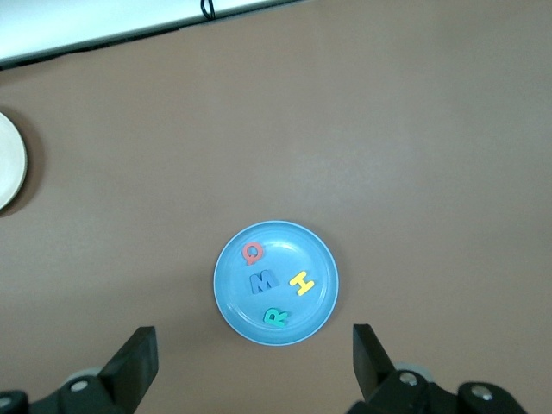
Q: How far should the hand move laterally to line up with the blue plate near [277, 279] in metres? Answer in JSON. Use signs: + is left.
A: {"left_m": -0.013}
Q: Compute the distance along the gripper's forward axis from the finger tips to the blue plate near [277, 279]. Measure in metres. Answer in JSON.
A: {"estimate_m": 0.371}
